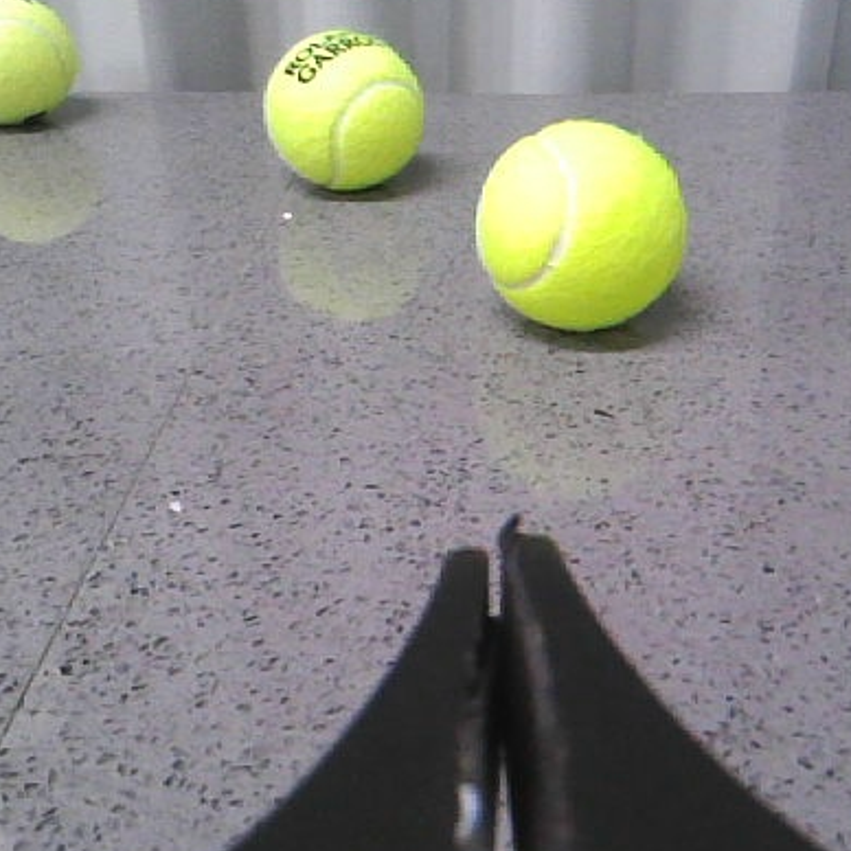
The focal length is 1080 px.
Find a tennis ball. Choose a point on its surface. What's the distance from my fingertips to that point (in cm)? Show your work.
Where the fingertips would meet: at (510, 624), depth ≈ 11.7 cm
Tennis ball: at (345, 106), depth ≈ 44.3 cm
Ahead = object depth − fingertip depth = 44.3 − 11.7 = 32.6 cm
Right of the fingertips ≈ -5.9 cm
Down from the fingertips ≈ -12.3 cm
Distance = √(ahead² + right² + down²) = √(32.6² + (-5.9)² + (-12.3)²) = 35.3 cm
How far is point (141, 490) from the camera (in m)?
0.272
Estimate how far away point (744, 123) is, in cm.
59.1
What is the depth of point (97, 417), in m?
0.304
